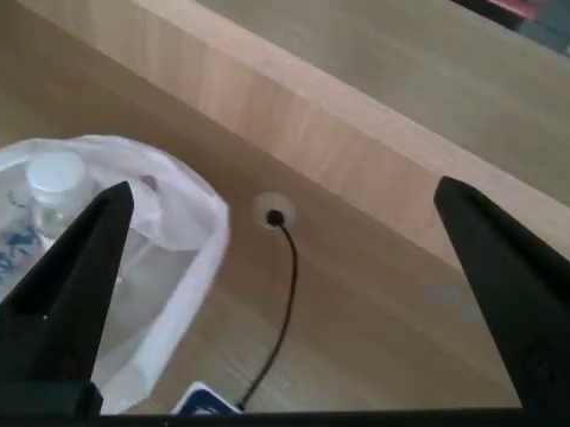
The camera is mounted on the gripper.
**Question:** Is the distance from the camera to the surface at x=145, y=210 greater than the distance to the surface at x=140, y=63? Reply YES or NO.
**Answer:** NO

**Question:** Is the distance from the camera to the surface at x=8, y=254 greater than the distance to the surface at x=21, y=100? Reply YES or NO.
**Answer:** NO

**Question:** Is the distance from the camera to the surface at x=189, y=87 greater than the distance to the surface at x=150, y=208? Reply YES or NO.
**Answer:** YES

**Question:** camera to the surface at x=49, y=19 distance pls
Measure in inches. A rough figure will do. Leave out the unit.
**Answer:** 24

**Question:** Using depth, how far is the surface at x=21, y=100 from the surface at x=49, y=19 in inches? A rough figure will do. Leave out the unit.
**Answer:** 7

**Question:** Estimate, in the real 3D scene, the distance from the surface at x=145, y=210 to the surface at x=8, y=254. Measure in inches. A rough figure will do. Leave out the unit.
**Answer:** 6

